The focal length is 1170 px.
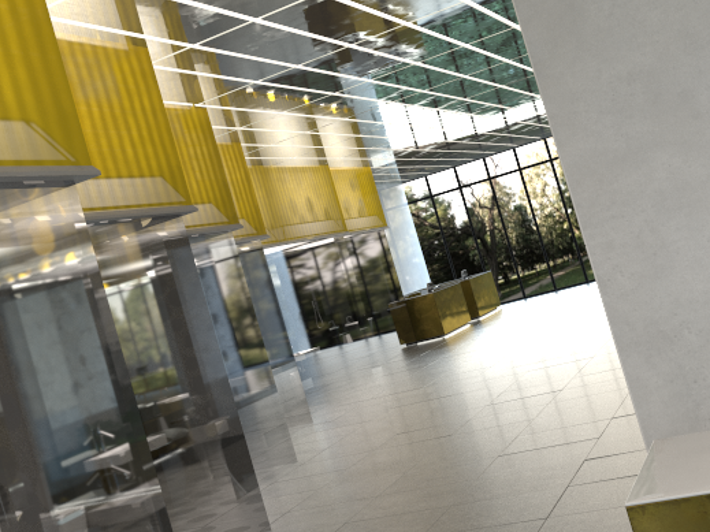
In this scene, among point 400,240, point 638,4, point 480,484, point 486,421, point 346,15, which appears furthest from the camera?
point 400,240

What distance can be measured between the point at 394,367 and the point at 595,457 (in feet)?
62.2

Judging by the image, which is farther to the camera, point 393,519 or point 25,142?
point 393,519

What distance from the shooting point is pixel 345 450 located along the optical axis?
18.8 meters

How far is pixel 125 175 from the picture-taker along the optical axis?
12.5 meters

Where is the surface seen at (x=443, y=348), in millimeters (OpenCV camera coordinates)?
(2411, 2356, 34586)

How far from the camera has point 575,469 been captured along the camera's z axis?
13.1 metres

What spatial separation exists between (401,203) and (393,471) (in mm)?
33905

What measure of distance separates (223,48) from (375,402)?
11287 mm

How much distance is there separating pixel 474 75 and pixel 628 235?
1619cm

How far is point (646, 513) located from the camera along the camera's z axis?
6092 millimetres

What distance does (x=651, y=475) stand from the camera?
6.62m

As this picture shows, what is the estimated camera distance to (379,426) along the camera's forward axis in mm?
20780

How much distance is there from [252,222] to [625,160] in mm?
15055

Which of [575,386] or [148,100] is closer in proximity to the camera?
[148,100]

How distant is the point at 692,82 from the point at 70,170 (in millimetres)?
4409

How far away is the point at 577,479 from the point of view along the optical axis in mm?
12577

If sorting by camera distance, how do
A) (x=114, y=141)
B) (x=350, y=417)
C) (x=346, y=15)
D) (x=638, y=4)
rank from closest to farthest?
(x=638, y=4)
(x=114, y=141)
(x=346, y=15)
(x=350, y=417)

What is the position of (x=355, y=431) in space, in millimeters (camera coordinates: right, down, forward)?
(-48, 2906, 20861)

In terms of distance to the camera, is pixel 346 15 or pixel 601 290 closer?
pixel 601 290

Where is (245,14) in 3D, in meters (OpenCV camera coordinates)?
(-1.28, -2.95, 13.78)

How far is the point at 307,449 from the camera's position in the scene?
20.1m

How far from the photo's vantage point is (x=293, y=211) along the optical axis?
3030 centimetres
